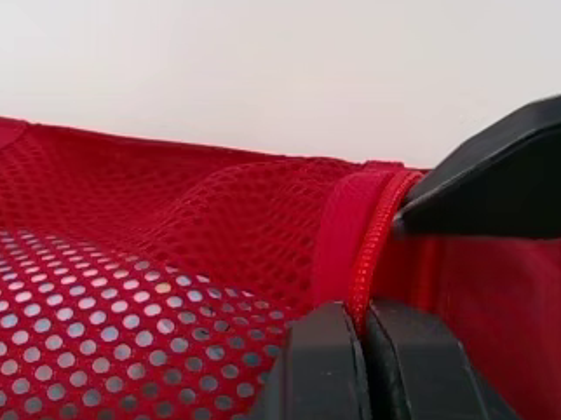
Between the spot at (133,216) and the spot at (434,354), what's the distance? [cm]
9.9 centimeters
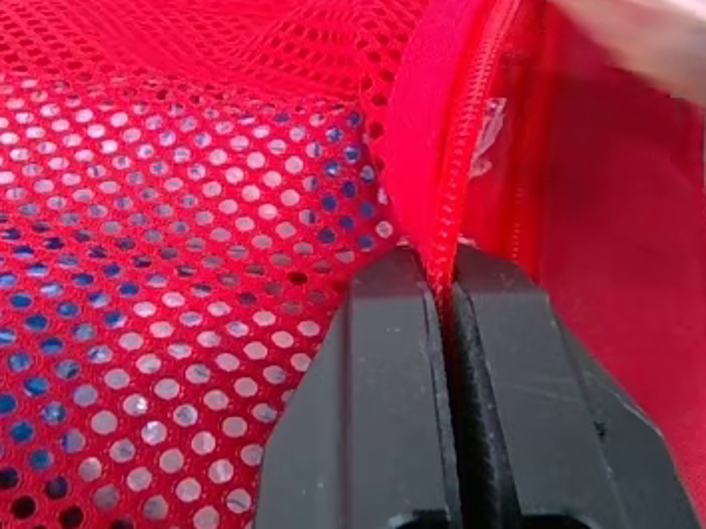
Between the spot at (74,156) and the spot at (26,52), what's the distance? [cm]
2.9 centimeters
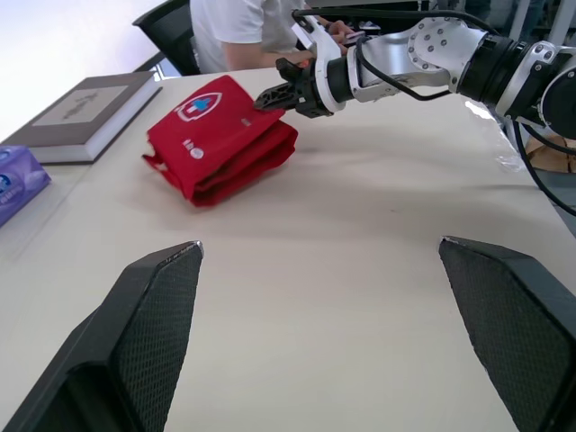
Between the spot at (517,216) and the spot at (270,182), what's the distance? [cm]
26.0 centimeters
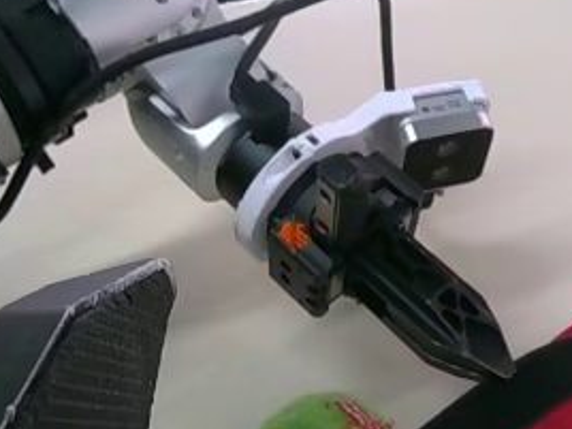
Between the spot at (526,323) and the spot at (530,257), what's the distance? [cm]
4.7 centimeters
